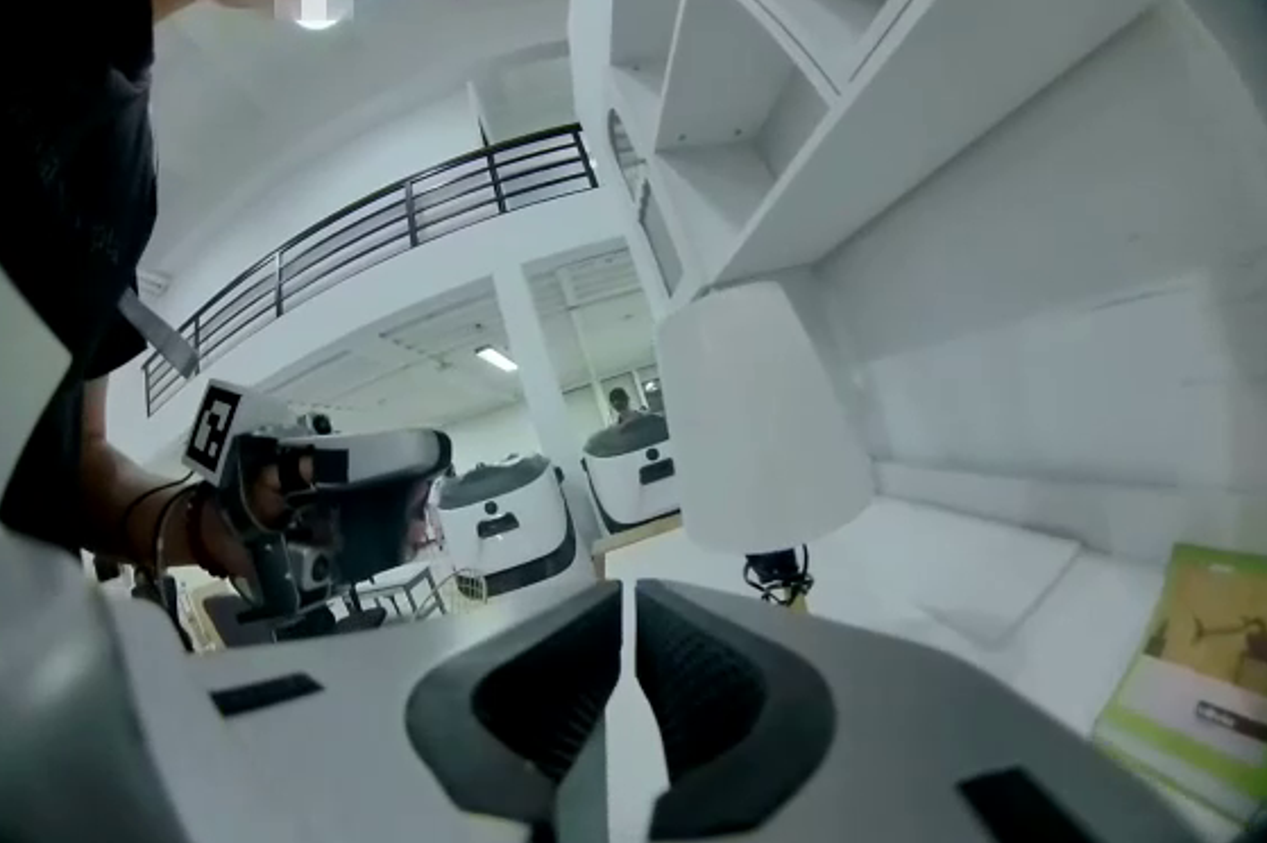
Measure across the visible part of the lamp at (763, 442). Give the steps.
Physical size ≈ 12.5 cm
Edges: (679, 484), (840, 406)
Size in the image = √((840 - 679)² + (484 - 406)²) = 179 px
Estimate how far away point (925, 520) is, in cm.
42.1
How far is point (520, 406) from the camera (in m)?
4.701
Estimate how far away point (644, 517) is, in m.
1.340
